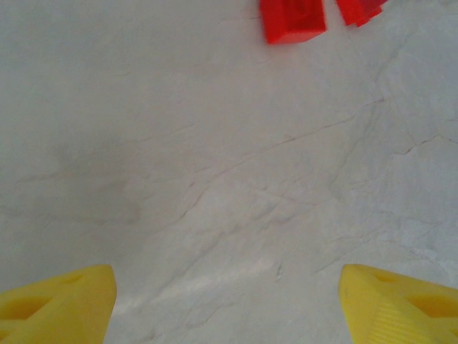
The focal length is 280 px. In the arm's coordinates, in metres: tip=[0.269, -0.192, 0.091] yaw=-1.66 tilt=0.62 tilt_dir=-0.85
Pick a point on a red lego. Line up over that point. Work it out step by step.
Red lego: at (291, 21)
Going straight down, the gripper lands at: (168, 234)
Gap right in the picture ≈ 0.066 m
Gap up in the picture ≈ 0.120 m
Picture right, in the arm's axes = (cos(yaw), sin(yaw)) = (cos(-1.66), sin(-1.66)) = (-0.089, -0.996)
Picture up, in the arm's axes = (-sin(yaw), cos(yaw)) = (0.996, -0.089)
Move = gap right × picture right + gap up × picture up = 0.066 × (-0.089, -0.996) + 0.120 × (0.996, -0.089) = (0.114, -0.076) m
Target = tip + move = (0.269, -0.192) + (0.114, -0.076) = (0.383, -0.268) m
Distance to move = √(0.114² + (-0.076)²) = 0.137 m
Already lined up (within 0.02 m)? 0.137 ≥ 0.02, so no
